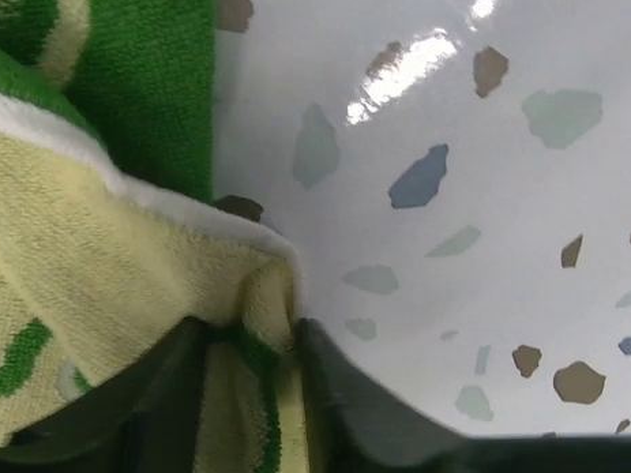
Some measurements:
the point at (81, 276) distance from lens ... 127 millimetres.
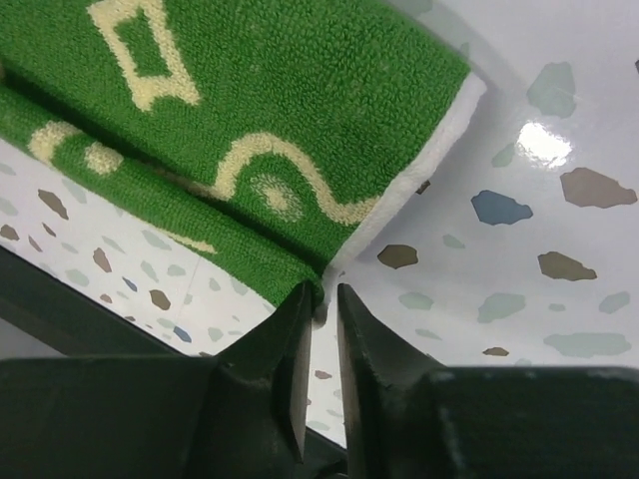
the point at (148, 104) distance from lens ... 131 millimetres.
